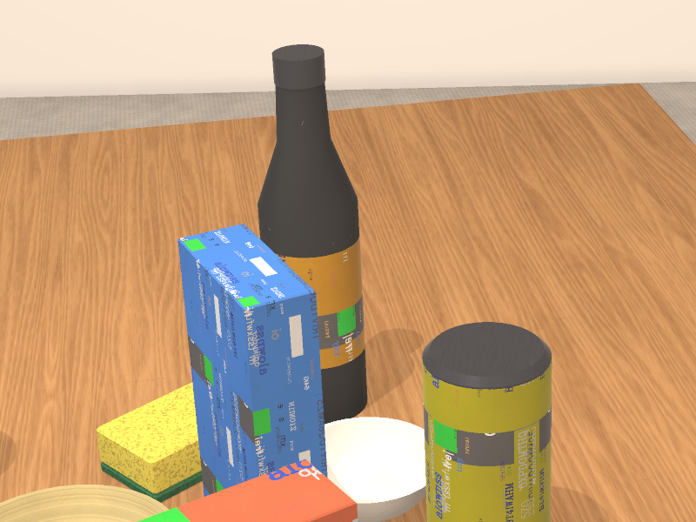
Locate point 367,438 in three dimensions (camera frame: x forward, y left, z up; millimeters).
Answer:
(938, -11, -104)

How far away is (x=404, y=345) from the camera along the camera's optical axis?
1078mm

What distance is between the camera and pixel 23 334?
1.120 metres

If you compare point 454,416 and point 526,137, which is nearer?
point 454,416

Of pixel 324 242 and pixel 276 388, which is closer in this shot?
pixel 276 388

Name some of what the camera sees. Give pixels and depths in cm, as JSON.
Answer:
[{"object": "bowl", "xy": [377, 465], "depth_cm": 93.4}]

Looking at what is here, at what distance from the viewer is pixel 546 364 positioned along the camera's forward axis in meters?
0.805

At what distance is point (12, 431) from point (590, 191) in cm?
52.8

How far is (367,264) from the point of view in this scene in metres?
1.196

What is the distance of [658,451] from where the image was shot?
94.5 centimetres

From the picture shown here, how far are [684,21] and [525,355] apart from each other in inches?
103.13

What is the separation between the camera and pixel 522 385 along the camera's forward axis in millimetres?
792

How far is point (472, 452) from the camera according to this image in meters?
0.806

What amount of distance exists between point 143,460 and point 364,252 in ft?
1.146

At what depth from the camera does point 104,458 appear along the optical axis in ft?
3.105

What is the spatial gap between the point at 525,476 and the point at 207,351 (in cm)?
17.4

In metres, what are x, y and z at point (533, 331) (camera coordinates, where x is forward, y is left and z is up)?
(1.087, -0.126, -0.048)

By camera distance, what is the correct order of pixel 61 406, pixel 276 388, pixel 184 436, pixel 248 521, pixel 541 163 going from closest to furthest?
1. pixel 248 521
2. pixel 276 388
3. pixel 184 436
4. pixel 61 406
5. pixel 541 163
